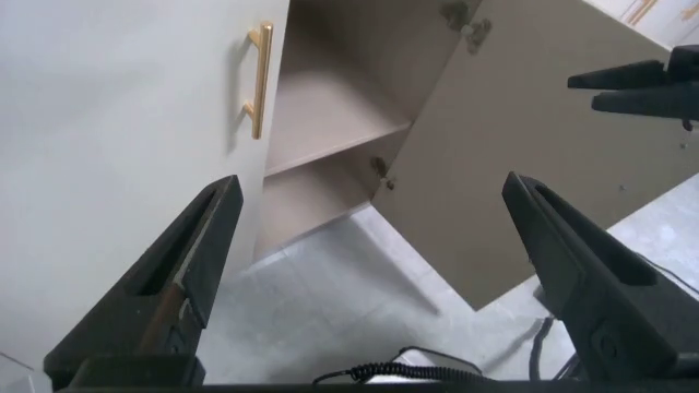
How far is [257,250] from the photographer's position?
81.6cm

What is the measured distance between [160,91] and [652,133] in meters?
0.640

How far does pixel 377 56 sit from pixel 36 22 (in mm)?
675

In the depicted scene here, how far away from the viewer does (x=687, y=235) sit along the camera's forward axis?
5.037 feet

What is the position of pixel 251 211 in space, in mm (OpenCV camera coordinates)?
(-173, 19, 642)

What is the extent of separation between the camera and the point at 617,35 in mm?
483

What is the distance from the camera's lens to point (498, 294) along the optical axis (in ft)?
2.757

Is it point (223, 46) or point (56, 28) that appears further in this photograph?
point (223, 46)

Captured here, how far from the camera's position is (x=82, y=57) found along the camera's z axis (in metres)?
0.272

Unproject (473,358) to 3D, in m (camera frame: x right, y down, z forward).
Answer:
(0.343, 0.432, 0.965)

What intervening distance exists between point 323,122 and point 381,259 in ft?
1.575

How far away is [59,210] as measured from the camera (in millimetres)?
369

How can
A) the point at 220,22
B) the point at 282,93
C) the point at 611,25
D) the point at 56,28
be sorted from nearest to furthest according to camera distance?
the point at 56,28, the point at 220,22, the point at 611,25, the point at 282,93

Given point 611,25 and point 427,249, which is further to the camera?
point 427,249

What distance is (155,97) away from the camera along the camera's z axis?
0.344m

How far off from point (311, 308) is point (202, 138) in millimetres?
585

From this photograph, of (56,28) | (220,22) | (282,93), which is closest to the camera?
(56,28)

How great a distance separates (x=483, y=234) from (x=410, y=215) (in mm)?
196

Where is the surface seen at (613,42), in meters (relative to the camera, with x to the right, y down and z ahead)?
(0.369, -0.220, 0.489)

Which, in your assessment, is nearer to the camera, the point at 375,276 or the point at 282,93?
the point at 282,93

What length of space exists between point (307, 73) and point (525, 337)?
97.2 cm

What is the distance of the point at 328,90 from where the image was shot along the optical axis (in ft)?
2.581

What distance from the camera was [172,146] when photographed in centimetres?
40.7
